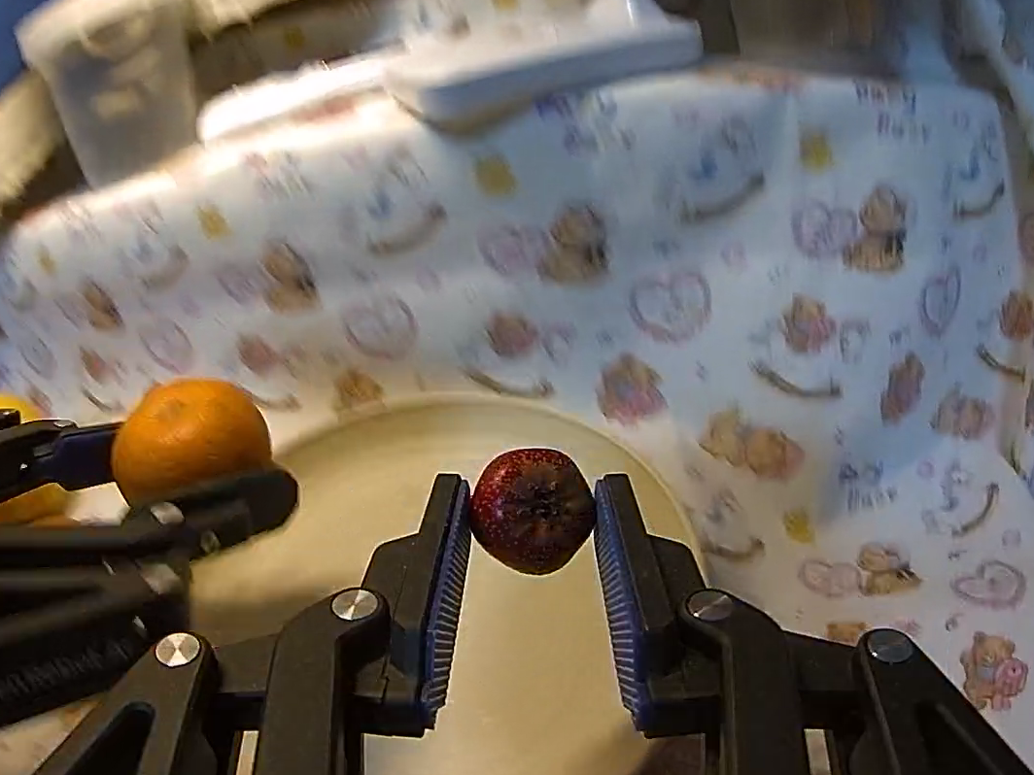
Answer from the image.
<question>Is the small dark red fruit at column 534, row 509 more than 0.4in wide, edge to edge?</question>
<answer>yep</answer>
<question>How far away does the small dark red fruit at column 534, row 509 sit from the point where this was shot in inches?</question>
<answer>4.3</answer>
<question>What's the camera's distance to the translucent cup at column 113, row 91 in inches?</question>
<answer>8.9</answer>
